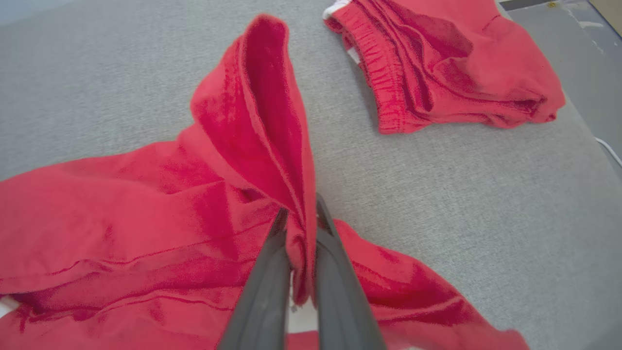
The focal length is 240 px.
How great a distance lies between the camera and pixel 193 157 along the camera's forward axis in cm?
17.1

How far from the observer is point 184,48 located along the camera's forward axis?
209 mm

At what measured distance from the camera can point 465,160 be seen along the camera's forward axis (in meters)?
0.182

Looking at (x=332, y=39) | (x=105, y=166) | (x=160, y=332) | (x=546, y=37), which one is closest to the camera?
(x=160, y=332)

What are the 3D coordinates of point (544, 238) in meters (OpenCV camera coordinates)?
(0.169, 0.033, 0.168)

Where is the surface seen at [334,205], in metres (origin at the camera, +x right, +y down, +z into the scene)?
(0.016, 0.009, 0.171)

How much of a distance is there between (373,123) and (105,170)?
0.202 m

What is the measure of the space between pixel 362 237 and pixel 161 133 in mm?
172

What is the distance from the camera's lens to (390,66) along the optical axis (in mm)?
157

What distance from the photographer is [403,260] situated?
0.501 ft

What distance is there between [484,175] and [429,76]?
3.51 inches

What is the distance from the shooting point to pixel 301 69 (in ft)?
0.653

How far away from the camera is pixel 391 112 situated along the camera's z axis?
161 mm

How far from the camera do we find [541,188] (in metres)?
0.178

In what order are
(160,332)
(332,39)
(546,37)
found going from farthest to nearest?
1. (546,37)
2. (332,39)
3. (160,332)

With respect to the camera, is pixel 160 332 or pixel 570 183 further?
pixel 570 183

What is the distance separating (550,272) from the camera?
16.1cm

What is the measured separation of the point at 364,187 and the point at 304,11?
0.581 ft

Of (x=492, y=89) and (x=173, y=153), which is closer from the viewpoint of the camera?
(x=492, y=89)

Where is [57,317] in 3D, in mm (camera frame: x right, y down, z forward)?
(-167, 81, 146)

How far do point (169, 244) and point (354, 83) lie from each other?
0.180m

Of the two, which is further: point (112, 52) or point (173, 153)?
point (112, 52)

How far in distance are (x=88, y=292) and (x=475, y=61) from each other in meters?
0.275
